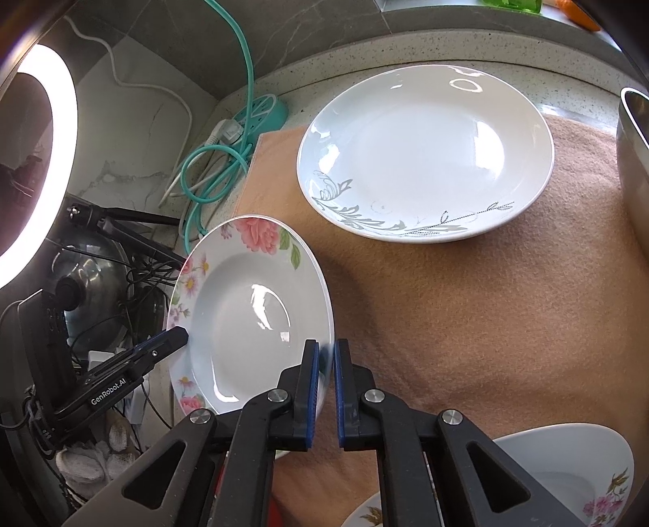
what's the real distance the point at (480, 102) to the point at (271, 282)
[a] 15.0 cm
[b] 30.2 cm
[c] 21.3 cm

c

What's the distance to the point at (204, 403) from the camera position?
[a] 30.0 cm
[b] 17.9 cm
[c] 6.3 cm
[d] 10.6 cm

b

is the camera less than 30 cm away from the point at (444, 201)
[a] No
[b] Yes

b

